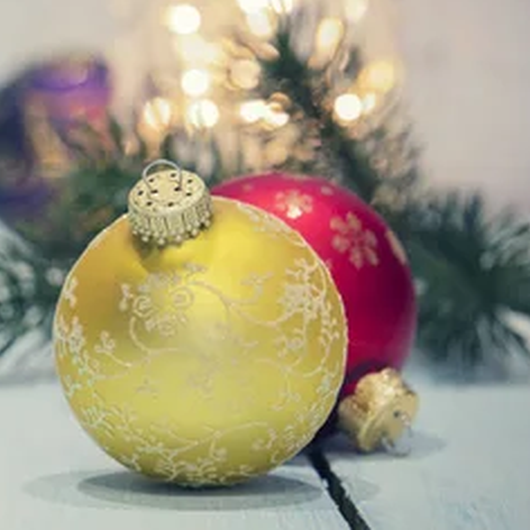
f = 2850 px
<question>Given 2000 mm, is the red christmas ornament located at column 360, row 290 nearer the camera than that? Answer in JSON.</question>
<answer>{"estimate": true}</answer>
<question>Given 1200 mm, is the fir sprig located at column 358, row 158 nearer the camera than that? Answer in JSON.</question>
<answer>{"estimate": true}</answer>
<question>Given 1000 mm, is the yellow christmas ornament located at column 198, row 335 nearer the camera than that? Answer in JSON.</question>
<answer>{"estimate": true}</answer>
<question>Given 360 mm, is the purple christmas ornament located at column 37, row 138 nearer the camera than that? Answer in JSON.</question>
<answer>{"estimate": false}</answer>
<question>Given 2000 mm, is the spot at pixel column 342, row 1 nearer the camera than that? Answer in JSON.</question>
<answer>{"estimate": true}</answer>
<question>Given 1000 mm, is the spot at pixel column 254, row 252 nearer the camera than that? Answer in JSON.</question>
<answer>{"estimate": true}</answer>
